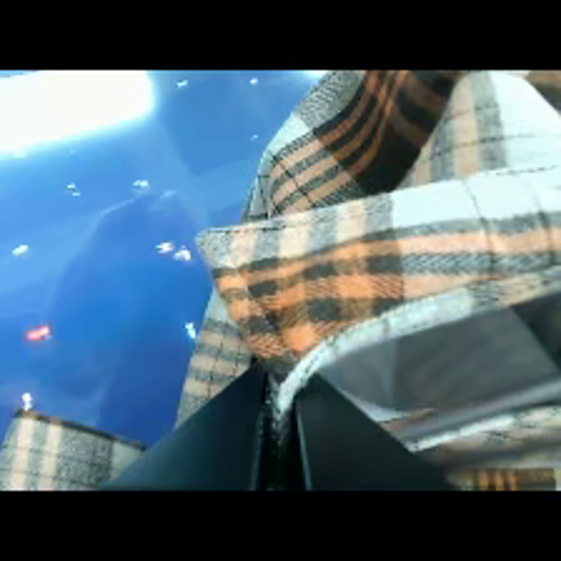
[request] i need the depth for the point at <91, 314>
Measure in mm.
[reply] It's 342 millimetres away.
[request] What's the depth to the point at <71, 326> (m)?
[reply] Around 0.34 metres.
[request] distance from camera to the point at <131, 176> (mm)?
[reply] Depth: 364 millimetres.
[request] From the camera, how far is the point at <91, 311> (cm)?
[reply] Somewhere near 34 centimetres.
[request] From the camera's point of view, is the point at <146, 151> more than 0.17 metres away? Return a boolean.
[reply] True
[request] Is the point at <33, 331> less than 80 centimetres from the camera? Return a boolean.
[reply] True
